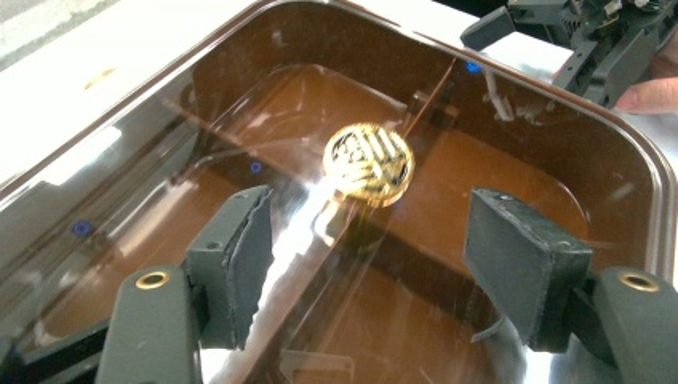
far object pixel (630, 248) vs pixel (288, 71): pixel (288, 71)
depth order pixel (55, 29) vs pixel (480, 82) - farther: pixel (55, 29)
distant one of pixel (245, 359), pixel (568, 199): pixel (568, 199)
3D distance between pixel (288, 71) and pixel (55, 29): 20.0 centimeters
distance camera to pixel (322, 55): 26.4 centimeters
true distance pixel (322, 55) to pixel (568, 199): 19.9 centimeters
